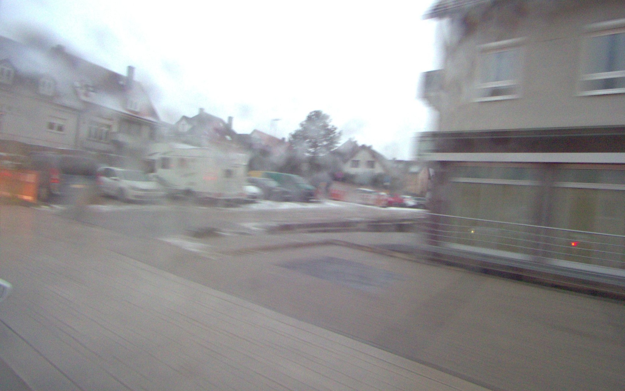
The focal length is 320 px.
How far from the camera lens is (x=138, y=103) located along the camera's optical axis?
39.1 metres

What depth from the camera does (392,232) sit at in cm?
1597

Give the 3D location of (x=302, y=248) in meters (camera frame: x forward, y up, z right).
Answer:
(8.56, -1.14, -0.32)

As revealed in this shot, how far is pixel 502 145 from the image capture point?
8.81 meters

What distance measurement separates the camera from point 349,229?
13.4 m

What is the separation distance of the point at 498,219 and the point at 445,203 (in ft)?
4.64

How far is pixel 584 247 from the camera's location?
7.83m

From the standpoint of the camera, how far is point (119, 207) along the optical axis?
41.7ft

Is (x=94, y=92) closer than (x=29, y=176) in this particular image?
No

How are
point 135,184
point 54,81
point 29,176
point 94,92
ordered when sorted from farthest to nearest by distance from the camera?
point 94,92 → point 54,81 → point 135,184 → point 29,176

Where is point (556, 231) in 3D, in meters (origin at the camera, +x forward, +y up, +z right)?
(8.05, -0.67, 6.08)

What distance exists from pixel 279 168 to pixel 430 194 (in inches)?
1183

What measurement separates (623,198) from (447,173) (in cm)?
393

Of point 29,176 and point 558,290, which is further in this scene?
point 29,176

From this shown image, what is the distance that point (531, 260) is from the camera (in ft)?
27.5

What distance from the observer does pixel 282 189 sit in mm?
21555

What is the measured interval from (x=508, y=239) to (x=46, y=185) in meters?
15.2

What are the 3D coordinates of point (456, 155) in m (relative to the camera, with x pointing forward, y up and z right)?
(9.36, 1.37, 4.16)

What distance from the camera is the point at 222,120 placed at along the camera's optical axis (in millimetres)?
8280

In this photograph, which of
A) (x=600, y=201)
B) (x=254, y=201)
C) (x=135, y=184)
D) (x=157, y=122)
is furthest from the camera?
(x=157, y=122)

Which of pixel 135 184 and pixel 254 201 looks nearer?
pixel 135 184

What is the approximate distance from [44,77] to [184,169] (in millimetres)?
23519

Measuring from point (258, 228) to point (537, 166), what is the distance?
26.8ft
